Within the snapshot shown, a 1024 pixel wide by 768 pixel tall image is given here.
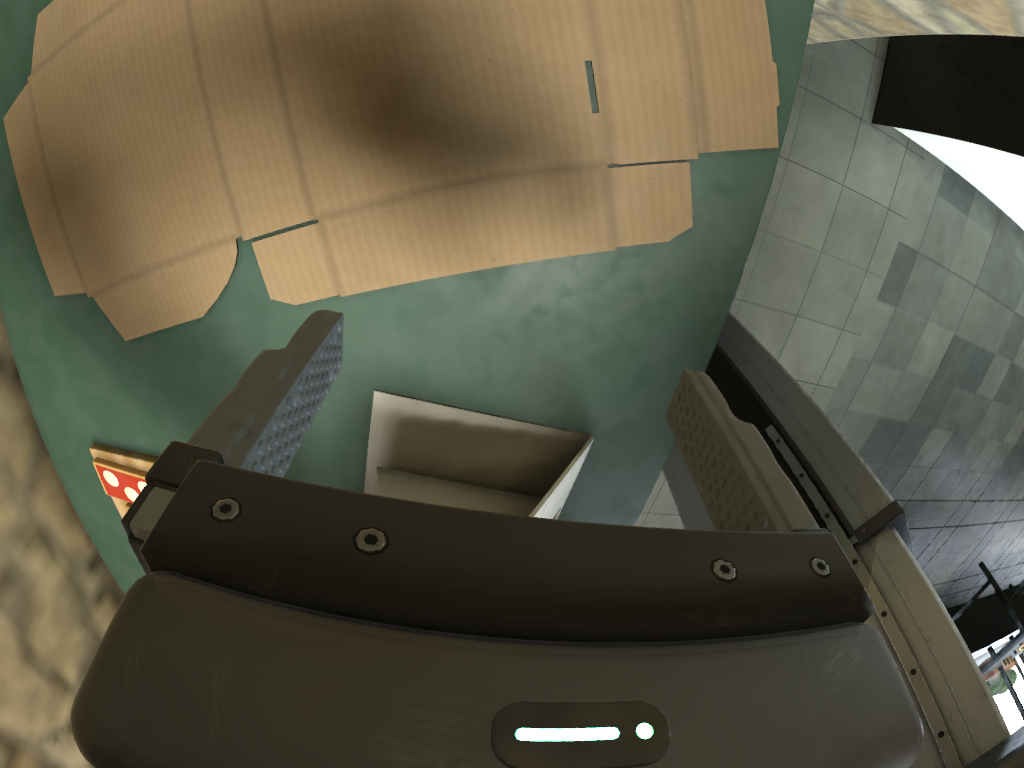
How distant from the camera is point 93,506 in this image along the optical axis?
0.48 meters

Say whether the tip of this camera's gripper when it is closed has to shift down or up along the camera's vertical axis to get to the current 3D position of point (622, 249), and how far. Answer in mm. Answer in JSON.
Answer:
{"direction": "up", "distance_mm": 92}

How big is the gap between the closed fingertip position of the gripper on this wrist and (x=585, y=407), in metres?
0.26

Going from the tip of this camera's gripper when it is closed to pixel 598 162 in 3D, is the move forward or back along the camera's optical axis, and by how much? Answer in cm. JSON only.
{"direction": "forward", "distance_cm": 14.5}

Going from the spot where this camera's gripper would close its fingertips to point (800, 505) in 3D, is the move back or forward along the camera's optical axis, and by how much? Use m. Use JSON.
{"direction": "back", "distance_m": 0.054}

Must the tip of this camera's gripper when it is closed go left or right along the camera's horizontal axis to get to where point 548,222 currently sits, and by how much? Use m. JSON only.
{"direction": "right", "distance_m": 0.024}

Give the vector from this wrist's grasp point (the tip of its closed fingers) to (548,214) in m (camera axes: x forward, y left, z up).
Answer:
(0.163, -0.024, 0.111)

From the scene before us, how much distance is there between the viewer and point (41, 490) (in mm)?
433

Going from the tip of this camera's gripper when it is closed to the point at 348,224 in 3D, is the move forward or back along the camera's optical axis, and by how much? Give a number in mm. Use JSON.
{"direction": "forward", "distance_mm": 163}

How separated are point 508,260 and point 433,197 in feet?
0.23

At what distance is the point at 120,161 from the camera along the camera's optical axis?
0.27 meters

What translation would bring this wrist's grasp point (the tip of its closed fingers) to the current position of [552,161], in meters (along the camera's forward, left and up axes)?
(0.144, -0.026, 0.143)

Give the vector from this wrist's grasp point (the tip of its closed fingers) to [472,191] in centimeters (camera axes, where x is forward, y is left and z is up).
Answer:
(15.4, 2.8, 12.5)

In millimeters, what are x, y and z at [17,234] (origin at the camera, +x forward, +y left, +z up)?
(286, 509, 154)

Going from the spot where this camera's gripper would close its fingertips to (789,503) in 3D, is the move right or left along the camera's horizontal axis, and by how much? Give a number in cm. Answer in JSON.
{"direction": "right", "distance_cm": 6.5}

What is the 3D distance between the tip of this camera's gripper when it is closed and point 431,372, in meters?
0.24

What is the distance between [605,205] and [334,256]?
0.20 meters

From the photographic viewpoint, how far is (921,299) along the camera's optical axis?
1.16 metres

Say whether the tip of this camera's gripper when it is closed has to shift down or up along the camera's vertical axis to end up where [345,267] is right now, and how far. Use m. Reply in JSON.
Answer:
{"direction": "up", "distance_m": 0.080}

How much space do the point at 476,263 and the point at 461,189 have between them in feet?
0.18
